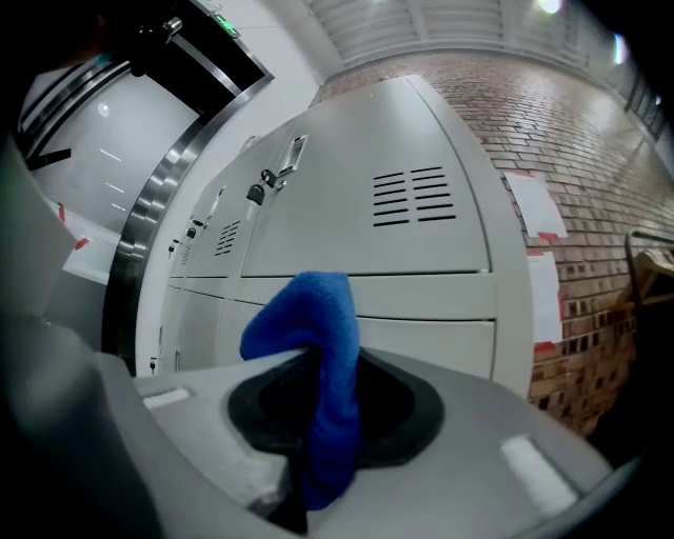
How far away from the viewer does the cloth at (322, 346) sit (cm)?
about 9 cm
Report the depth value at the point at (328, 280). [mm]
about 99 mm
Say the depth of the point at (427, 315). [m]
about 0.09 m
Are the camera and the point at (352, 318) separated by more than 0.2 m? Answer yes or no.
no
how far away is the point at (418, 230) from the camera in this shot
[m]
about 0.11 m
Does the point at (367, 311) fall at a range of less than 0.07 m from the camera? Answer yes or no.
no
